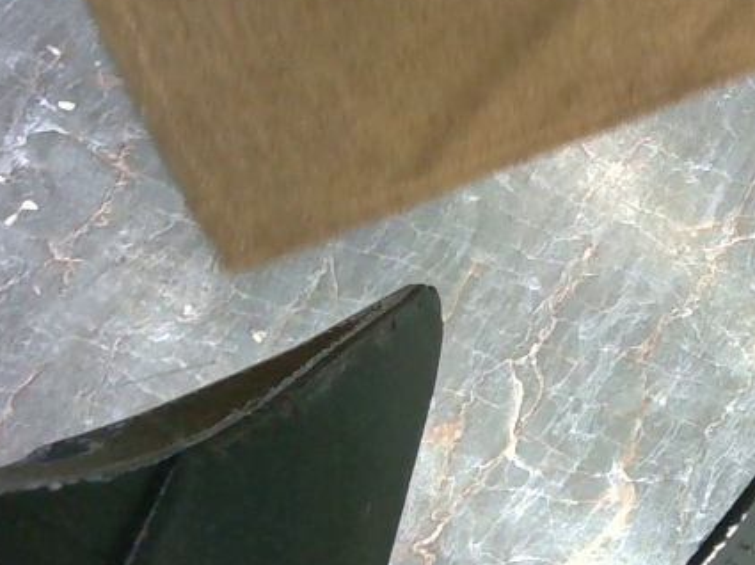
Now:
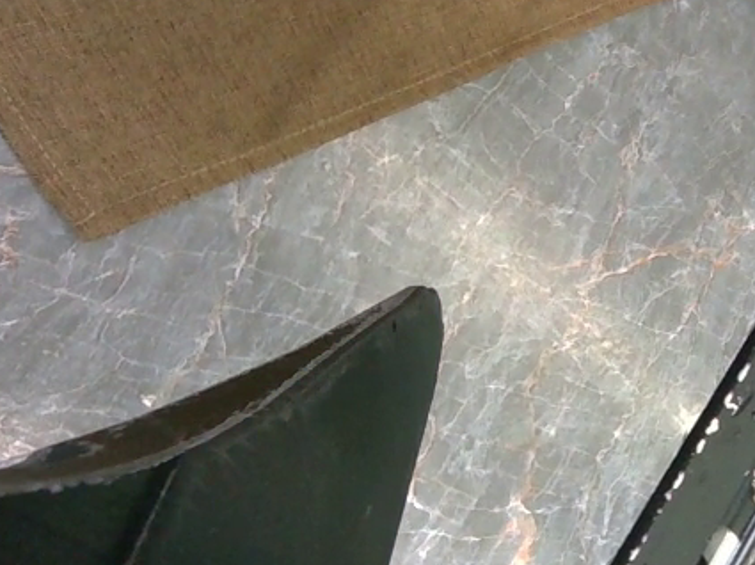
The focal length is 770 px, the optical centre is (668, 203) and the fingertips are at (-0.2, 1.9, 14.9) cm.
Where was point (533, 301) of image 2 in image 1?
[657, 262]
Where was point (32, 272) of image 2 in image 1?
[149, 195]
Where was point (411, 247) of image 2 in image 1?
[534, 195]
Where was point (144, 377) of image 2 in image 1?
[255, 312]
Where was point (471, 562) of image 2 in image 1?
[567, 524]
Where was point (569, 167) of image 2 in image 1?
[711, 119]
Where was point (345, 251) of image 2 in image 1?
[465, 195]
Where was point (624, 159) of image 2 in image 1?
out of view
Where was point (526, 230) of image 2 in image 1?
[658, 185]
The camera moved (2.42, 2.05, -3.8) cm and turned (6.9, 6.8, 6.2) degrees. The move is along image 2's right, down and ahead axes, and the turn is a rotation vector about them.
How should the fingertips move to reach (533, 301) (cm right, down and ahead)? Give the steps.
In image 1: (657, 262)
Lens distortion: small
With the camera's turn undone = (657, 262) rotated by (-6.9, -6.8, -6.2) degrees = (576, 363)
Shift in y = 363 − 301 = 62 px
Pixels from centre = 363 − 203 = 160 px
Depth = (focal length × move down − pixels from centre × move ahead) / shift = (770 × 2.05 − 160 × (-3.8)) / 62 = (1578.5 − (-608)) / 62 = 2186.5 / 62 = 35.3 cm
Right of the camera = (x − centre x) × depth / focal length = (533 − 668) × 35.3 / 770 = -6.2 cm
Down from the camera = (y − centre y) × depth / focal length = (301 − 203) × 35.3 / 770 = 4.5 cm
Offset = (right, down, depth) − fingertips = (-6.2, 4.5, 35.3) − (-0.2, 1.9, 14.9) = (-6.0, 2.6, 20.4) cm
Between the fingers? no
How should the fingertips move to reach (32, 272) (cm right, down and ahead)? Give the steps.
In image 1: (149, 195)
Lens distortion: small
With the camera's turn undone = (149, 195) rotated by (-6.9, -6.8, -6.2) degrees = (5, 359)
Shift in y = 359 − 272 = 87 px
Pixels from centre = 359 − 203 = 156 px
Depth = (focal length × move down − pixels from centre × move ahead) / shift = (770 × 2.05 − 156 × (-3.8)) / 87 = (1578.5 − (-592.8)) / 87 = 2171.3 / 87 = 25.0 cm
Right of the camera ≈ -20.9 cm
Down from the camera ≈ 2.3 cm
Offset = (right, down, depth) − fingertips = (-20.9, 2.3, 25.0) − (-0.2, 1.9, 14.9) = (-20.7, 0.4, 10.1) cm
Between the fingers? no
